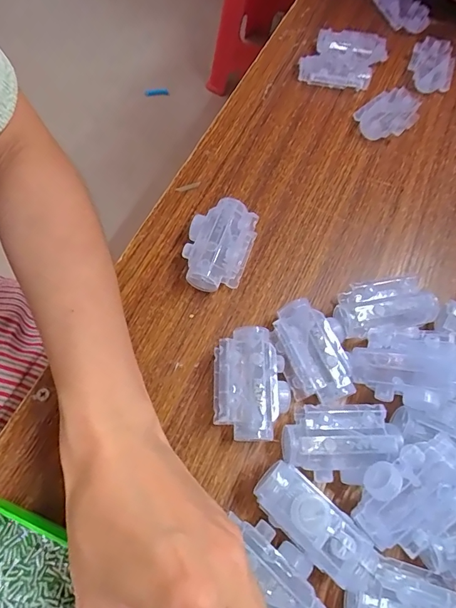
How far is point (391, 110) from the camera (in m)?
0.380
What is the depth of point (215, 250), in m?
0.282
